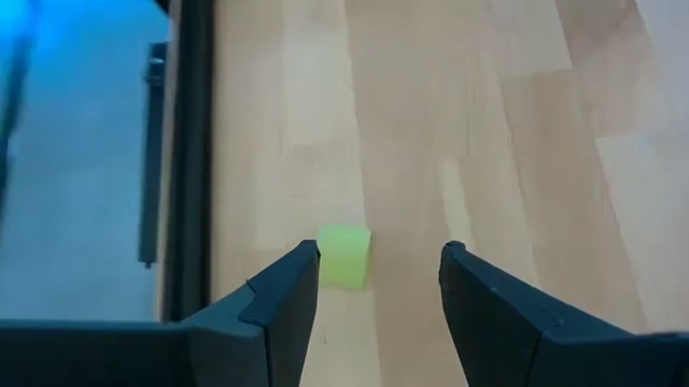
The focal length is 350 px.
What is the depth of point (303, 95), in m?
0.24
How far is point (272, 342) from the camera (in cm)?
6.2
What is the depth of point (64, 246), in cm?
115.5
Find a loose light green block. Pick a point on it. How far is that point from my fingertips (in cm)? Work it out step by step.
Where the fingertips would meet: pixel (379, 257), depth ≈ 11.0 cm
Loose light green block: pixel (345, 256), depth ≈ 20.5 cm
Forward = object depth - fingertip depth = 20.5 - 11.0 = 9.5 cm
Right of the fingertips ≈ -1.2 cm
Down from the fingertips ≈ 1.6 cm
Total distance = sqrt(forward^2 + right^2 + down^2) = sqrt(9.5^2 + (-1.2)^2 + 1.6^2) = 9.7 cm
